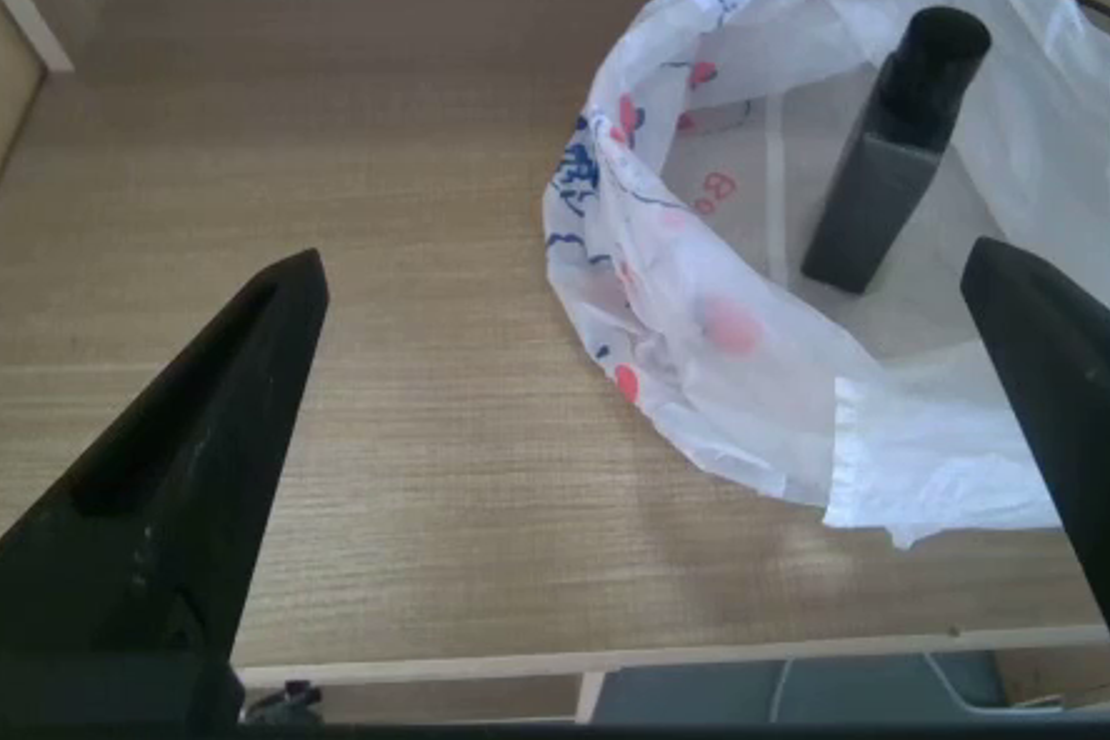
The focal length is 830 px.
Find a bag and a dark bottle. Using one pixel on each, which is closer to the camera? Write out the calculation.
Bag: at (818, 391), depth ≈ 27.7 cm
Dark bottle: at (901, 133), depth ≈ 31.1 cm
Depths: 27.7 < 31.1
Closer: bag
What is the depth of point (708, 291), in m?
0.30
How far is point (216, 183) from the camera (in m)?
0.41
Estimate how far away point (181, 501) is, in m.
0.08
